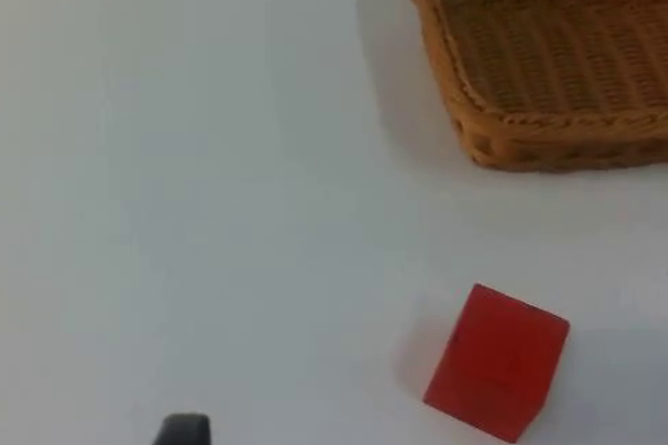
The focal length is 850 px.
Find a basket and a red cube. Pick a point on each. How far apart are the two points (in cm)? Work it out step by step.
Basket: pixel (540, 42), depth: about 57.7 cm
Red cube: pixel (497, 360), depth: about 39.6 cm
Offset in the image plane: about 20.7 cm
Depth offset = 57.7 - 39.6 = 18.1 cm
Straight-line distance = sqrt(offset in the image plane^2 + depth offset^2) = sqrt(20.7^2 + 18.1^2) = 27.5 cm
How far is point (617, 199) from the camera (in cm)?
51.4
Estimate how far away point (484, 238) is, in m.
0.497
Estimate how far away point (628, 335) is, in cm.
46.0
